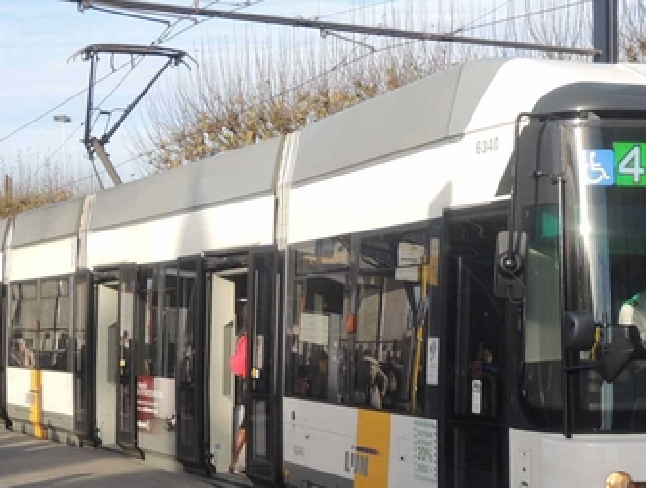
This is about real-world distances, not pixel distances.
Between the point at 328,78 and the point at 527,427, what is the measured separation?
26274mm

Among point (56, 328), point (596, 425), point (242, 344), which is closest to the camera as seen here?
point (596, 425)

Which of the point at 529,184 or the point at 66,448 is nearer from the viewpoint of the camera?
the point at 529,184

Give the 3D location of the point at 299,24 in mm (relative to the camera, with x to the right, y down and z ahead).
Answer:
(-258, -2473, 17089)

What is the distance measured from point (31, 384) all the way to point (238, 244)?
9933mm

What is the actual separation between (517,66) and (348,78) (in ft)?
80.7

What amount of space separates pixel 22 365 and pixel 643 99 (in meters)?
16.9

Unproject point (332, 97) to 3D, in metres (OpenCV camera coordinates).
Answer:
(0.22, -3.25, 33.60)

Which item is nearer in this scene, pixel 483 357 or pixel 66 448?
pixel 483 357

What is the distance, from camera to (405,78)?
3218 centimetres

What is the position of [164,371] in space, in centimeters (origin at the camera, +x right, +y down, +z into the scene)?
(-174, 140, 1670)

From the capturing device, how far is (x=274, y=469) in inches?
503

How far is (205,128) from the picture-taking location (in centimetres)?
3762

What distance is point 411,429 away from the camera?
9.87 m

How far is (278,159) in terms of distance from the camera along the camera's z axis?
44.5 ft

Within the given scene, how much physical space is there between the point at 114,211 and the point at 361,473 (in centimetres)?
929

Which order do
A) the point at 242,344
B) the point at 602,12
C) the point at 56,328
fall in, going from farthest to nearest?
the point at 56,328 → the point at 602,12 → the point at 242,344

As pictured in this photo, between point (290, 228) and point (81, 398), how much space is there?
27.7 feet

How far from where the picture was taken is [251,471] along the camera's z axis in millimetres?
13457

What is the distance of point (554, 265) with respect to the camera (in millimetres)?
8292

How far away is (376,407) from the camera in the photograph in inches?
413

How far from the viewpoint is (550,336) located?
27.3ft

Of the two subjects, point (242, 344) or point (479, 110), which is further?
point (242, 344)
